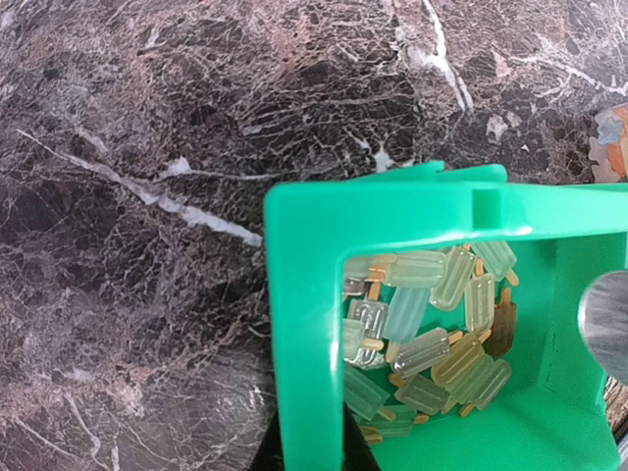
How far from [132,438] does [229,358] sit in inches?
2.59

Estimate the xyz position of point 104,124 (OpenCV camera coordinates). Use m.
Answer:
(-0.078, -0.043, 0.109)

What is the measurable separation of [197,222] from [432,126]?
0.105m

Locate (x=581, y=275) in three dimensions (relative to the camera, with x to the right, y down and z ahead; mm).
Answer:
(138, 19, 128)

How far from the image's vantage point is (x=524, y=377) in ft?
0.482

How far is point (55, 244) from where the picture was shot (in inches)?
4.31

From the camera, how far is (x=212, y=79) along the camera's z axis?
0.116 metres

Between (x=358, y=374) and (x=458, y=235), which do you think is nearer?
(x=458, y=235)

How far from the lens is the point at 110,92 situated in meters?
0.108

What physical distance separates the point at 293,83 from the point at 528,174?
0.126m

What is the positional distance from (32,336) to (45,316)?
0.014 meters

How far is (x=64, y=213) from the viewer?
0.109 metres

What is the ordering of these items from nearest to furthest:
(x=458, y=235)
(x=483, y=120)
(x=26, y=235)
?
(x=458, y=235) < (x=26, y=235) < (x=483, y=120)

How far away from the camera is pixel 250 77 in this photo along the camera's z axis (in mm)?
118

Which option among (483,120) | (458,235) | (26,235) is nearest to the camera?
(458,235)

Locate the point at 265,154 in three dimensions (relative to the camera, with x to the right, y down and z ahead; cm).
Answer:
(-1.5, -3.1, 12.2)

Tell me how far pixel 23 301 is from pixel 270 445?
4.88 inches

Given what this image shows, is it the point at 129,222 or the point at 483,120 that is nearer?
the point at 129,222

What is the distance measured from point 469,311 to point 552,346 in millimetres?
68

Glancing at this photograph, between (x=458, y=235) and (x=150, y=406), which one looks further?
(x=150, y=406)

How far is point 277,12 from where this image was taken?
0.117 meters

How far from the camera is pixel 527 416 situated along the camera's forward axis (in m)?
0.128

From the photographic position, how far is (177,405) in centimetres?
12.5
